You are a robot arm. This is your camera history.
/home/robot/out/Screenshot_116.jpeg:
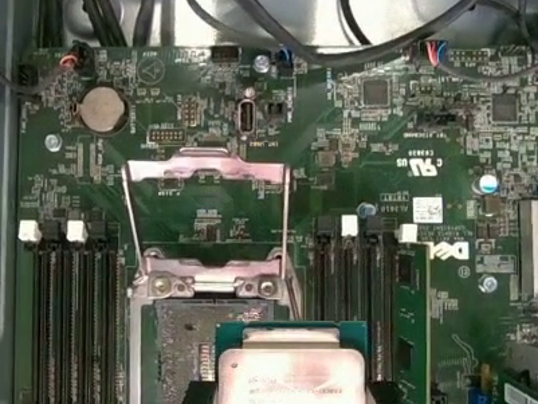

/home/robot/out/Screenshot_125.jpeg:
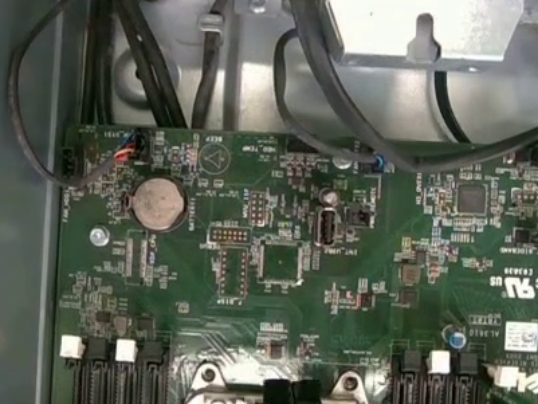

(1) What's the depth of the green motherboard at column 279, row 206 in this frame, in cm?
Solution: about 21.0cm
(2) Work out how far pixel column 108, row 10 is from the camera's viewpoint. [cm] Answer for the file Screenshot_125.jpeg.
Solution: about 22.4cm
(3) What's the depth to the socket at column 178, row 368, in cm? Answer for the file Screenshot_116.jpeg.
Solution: about 23.1cm
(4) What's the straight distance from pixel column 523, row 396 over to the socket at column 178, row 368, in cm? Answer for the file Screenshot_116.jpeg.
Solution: about 13.6cm
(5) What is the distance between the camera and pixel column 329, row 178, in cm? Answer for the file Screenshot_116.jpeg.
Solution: about 23.8cm
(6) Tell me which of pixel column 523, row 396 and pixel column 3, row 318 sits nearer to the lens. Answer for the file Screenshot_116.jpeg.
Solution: pixel column 523, row 396
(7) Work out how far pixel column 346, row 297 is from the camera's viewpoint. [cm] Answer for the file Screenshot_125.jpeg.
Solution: about 21.0cm
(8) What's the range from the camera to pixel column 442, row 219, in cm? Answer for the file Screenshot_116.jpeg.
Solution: about 23.8cm
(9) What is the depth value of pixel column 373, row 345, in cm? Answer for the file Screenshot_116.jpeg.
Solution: about 23.0cm
